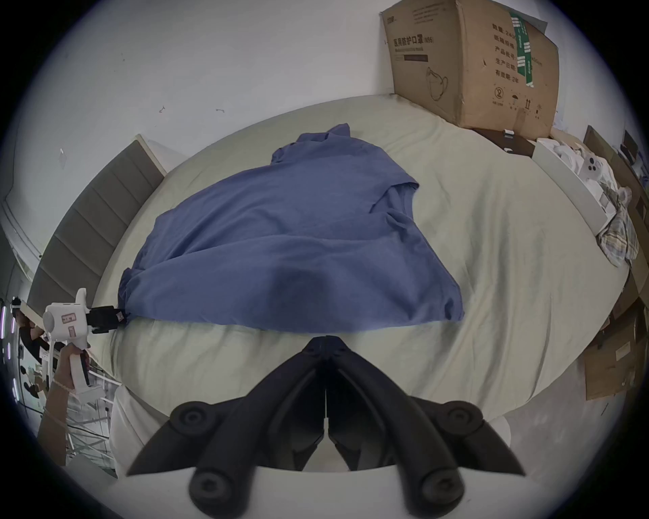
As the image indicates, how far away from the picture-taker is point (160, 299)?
0.748 feet

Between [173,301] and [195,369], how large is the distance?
0.106 m

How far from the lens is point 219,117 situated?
0.755m

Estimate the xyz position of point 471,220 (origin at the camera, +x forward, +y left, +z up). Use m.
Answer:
(0.207, -0.199, 0.054)

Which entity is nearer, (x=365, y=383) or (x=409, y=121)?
(x=365, y=383)

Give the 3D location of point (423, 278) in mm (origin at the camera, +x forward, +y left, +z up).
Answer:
(178, -101, -19)

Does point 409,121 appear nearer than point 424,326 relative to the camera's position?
No

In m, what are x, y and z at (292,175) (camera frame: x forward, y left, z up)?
(0.315, 0.056, 0.148)

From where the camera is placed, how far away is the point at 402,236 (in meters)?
0.207

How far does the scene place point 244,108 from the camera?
749mm

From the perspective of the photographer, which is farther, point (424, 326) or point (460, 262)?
point (460, 262)

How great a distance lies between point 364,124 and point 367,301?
1.640 ft

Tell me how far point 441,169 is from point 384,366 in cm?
32.1

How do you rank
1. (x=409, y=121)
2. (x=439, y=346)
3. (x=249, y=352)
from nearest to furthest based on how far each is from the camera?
(x=439, y=346)
(x=249, y=352)
(x=409, y=121)

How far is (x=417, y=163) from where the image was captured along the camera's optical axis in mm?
294

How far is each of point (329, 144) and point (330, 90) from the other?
72.1 centimetres

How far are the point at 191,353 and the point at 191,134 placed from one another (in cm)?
120.6

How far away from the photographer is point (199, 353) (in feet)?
0.627

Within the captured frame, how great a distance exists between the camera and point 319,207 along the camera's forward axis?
261 mm

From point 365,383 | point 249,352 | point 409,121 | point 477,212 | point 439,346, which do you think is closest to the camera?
point 365,383

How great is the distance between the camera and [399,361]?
5.81 inches

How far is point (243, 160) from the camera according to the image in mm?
484

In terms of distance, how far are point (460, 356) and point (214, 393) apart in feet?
0.851
